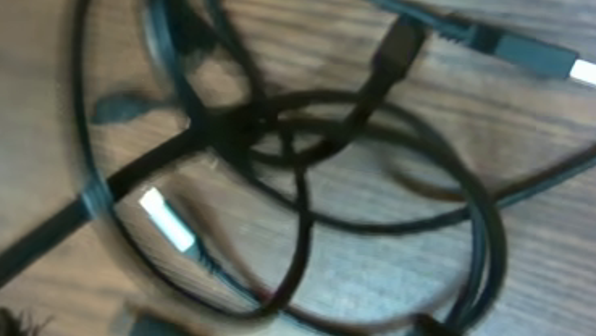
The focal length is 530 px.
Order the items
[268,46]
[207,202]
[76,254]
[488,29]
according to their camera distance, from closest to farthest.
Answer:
[488,29]
[268,46]
[207,202]
[76,254]

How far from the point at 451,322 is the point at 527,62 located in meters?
0.09

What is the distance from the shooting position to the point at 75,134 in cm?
23.4

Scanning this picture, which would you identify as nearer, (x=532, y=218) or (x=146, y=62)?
(x=532, y=218)

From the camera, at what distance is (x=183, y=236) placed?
0.745 ft

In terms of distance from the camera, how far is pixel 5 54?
235 mm

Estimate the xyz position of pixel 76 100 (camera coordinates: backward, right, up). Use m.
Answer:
(-0.228, -0.102, 0.031)

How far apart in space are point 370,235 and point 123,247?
0.385ft

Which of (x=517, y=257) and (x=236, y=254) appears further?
(x=236, y=254)

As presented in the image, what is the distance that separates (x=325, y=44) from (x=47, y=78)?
13.4 cm

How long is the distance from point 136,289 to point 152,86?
10.0 centimetres

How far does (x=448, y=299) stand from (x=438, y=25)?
3.74 inches

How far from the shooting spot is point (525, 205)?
17.9cm

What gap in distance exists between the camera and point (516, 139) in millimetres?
175

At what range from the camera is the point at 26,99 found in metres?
0.24

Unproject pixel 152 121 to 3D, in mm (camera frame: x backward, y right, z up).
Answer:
(-217, -62, 20)

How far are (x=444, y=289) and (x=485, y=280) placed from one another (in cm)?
1.4

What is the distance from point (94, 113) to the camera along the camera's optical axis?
226 mm

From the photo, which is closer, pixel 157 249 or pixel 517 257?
pixel 517 257

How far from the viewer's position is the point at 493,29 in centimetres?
16.7

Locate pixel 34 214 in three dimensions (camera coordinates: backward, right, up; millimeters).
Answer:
(-256, -136, -24)

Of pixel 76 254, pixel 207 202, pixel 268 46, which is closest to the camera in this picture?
pixel 268 46

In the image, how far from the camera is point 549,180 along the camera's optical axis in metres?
0.17
